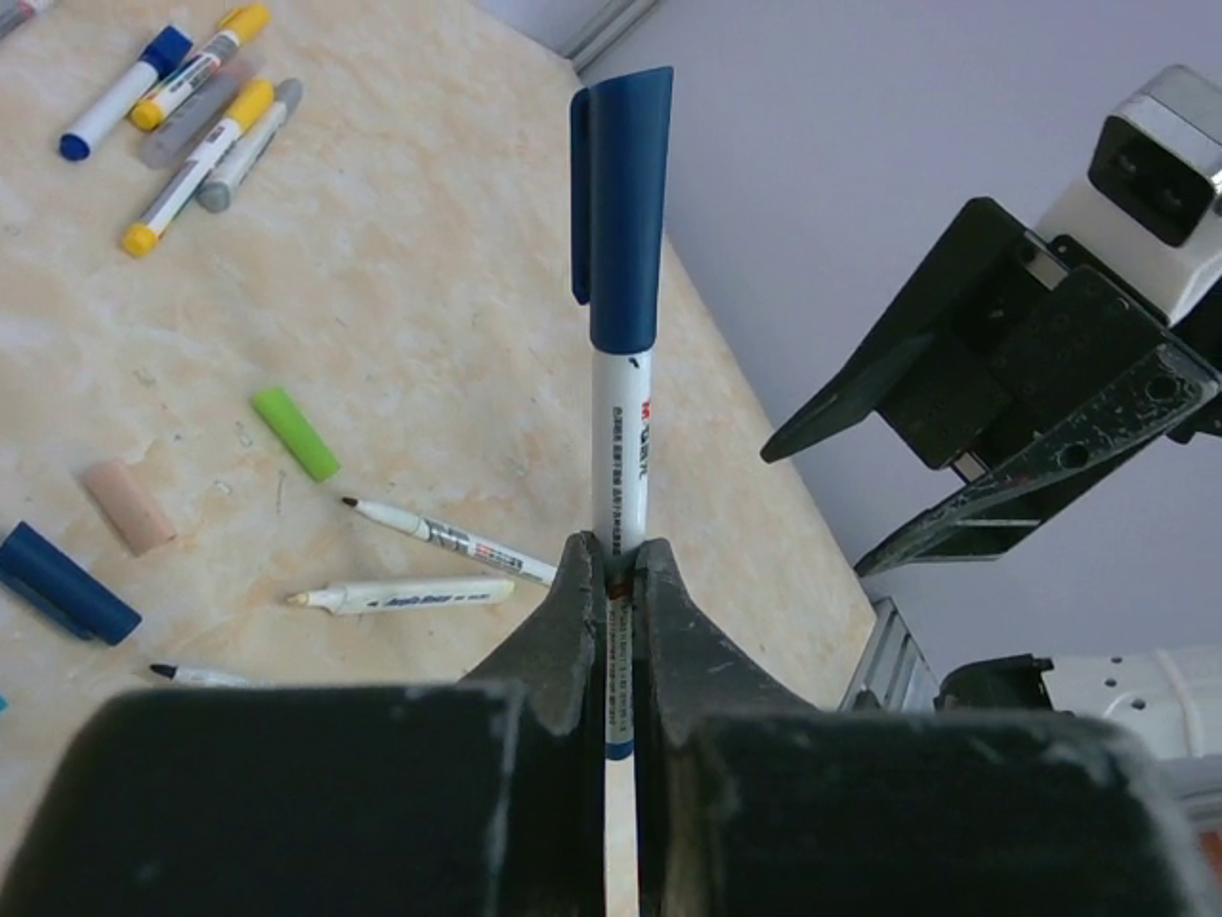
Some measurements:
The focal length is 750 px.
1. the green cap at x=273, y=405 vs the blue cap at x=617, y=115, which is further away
green cap
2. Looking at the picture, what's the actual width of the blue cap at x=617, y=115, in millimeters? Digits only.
14
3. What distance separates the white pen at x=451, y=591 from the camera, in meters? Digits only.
0.320
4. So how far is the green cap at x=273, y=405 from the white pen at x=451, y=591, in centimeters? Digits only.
10.4
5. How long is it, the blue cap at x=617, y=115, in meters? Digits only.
0.038
